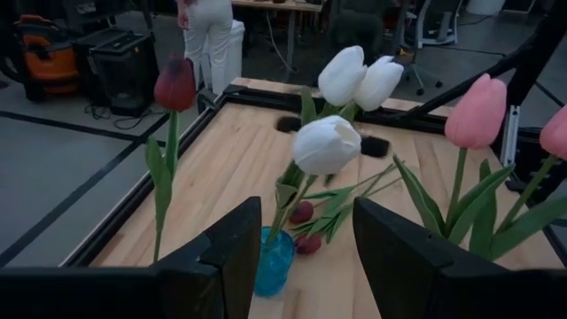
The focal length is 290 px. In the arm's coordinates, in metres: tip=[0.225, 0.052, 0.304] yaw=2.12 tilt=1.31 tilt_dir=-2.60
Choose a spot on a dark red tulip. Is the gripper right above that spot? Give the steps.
Dark red tulip: pixel (175, 84)
Where the gripper would land: below the picture
Offset right in the picture ≈ -0.097 m
Offset up in the picture ≈ 0.139 m
Picture right, in the arm's axes = (cos(yaw), sin(yaw)) = (cos(2.12), sin(2.12)) = (-0.522, 0.853)
Picture up, in the arm's axes = (-sin(yaw), cos(yaw)) = (-0.853, -0.522)
Move = offset right × picture right + offset up × picture up = -0.097 × (-0.522, 0.853) + 0.139 × (-0.853, -0.522) = (-0.068, -0.155) m
Goal = tip + move = (0.225, 0.052) + (-0.068, -0.155) = (0.157, -0.103) m
Length of the move = √((-0.068)² + (-0.155)²) = 0.169 m
Lined up (within 0.02 m)? 0.169 ≥ 0.02, so no
